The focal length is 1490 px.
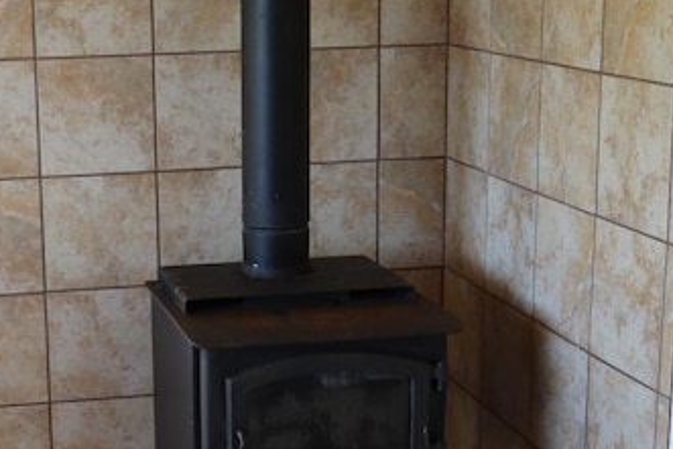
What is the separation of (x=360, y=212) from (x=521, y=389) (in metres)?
0.65

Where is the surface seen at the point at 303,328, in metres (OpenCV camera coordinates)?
(-0.07, 0.21, 3.00)

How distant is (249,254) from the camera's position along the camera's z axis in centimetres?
335

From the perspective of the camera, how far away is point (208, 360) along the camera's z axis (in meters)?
2.93

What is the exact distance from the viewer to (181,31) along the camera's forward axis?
11.7 feet

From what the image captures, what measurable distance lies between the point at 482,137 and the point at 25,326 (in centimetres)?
119

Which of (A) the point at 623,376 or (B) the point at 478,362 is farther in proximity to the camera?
(B) the point at 478,362

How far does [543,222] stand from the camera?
128 inches

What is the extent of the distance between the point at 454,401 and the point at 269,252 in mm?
779

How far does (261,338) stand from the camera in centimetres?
294

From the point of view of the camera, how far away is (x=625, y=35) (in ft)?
9.44

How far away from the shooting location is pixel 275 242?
330 centimetres

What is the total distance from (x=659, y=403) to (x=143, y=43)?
149 cm

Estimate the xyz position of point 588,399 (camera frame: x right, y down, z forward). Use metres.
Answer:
(0.51, 0.36, 3.07)

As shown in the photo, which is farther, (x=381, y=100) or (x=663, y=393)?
(x=381, y=100)

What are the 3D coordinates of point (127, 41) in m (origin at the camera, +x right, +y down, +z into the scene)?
(-0.49, -0.43, 3.52)

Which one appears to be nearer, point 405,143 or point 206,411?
point 206,411

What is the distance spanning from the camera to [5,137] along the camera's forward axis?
3.48 metres

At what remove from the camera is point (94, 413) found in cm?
366

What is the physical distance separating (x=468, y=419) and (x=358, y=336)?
833 mm

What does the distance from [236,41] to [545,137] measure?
81 centimetres
